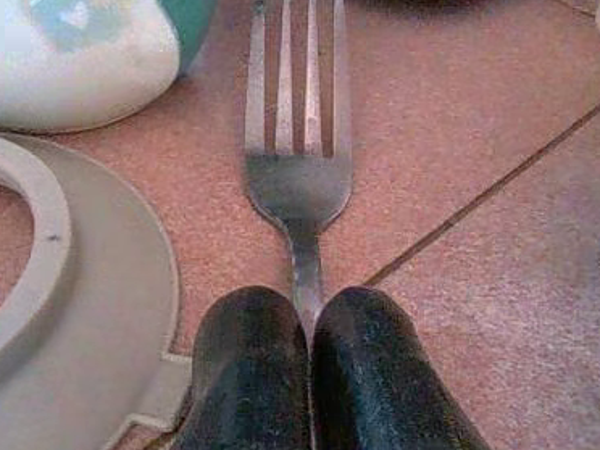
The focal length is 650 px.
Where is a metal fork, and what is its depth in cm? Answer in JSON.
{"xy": [299, 184], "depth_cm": 14.3}
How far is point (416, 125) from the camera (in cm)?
15.9
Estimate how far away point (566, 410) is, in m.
0.110
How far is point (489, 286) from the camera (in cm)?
12.8
